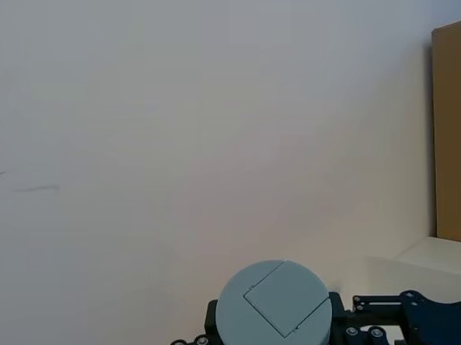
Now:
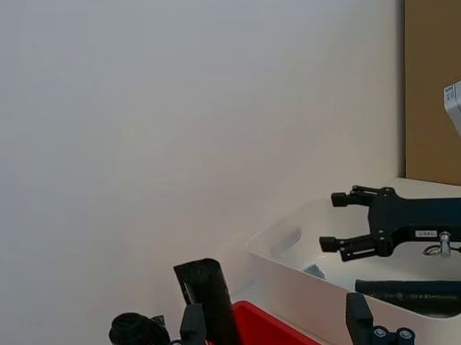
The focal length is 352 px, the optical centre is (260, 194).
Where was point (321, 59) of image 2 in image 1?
[355, 125]
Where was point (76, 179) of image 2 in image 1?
[137, 227]
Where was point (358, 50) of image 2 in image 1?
[389, 117]
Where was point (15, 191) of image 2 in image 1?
[87, 235]
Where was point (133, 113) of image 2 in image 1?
[190, 170]
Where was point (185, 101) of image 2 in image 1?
[234, 161]
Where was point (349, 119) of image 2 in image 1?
[380, 180]
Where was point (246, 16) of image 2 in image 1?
[290, 89]
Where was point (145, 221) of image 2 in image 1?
[191, 269]
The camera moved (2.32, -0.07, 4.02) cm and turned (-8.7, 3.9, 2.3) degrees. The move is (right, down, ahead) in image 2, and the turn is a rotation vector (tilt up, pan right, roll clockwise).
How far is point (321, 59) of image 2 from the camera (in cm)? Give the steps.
Match in image 1: (355, 125)
Lens distortion: small
Without the rotation = (355, 125) rotated by (8.7, -3.9, -2.3) degrees = (329, 65)
Parallax in x = 329 - 321 = 8 px, too small to triangulate
Depth by eye ≈ 66.7 cm
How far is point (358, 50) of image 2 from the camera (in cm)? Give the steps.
Match in image 1: (389, 117)
Lens distortion: small
Without the rotation = (389, 117) rotated by (8.7, -3.9, -2.3) degrees = (363, 56)
Parallax in y = 56 - 50 = 6 px, too small to triangulate
Depth by eye ≈ 74.5 cm
